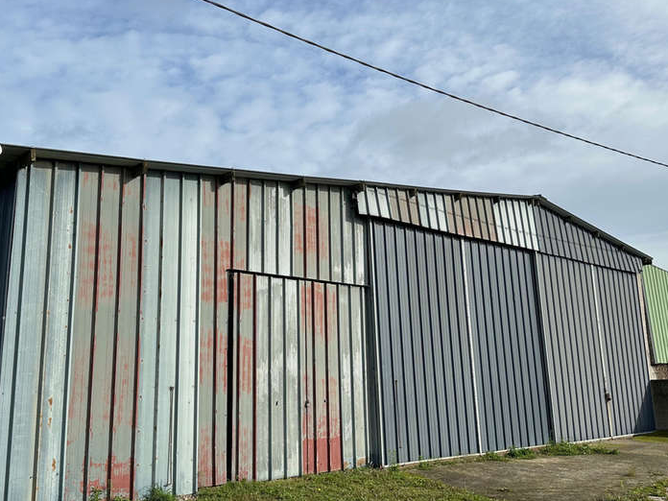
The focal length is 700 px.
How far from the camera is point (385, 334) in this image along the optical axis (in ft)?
42.4

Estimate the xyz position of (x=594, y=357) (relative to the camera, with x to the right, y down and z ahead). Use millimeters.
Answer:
(6654, 2738, 18080)

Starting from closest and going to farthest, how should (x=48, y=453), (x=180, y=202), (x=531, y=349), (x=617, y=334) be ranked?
(x=48, y=453), (x=180, y=202), (x=531, y=349), (x=617, y=334)

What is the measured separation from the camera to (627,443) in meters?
16.8

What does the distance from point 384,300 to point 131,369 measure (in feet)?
17.0

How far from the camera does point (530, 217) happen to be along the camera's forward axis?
16.9 metres

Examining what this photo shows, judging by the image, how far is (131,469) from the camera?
366 inches

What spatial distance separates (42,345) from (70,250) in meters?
1.32

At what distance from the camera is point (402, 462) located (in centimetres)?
1264

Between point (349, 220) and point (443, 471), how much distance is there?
476 cm

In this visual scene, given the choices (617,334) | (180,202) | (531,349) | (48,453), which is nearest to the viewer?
(48,453)

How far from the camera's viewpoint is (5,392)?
28.2 feet

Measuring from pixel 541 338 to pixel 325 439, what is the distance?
684cm

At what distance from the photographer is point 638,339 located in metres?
20.1

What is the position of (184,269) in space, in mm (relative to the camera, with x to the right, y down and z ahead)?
(-2253, 283, 10417)

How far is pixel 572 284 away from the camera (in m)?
17.9

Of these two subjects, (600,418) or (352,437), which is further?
(600,418)

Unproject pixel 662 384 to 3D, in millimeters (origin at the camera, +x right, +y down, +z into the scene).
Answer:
(9259, 3777, 20014)

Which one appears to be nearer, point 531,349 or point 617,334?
point 531,349

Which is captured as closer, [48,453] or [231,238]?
[48,453]

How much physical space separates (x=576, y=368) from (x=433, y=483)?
750 cm

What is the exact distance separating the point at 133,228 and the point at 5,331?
223 centimetres

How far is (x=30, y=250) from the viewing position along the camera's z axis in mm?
9015
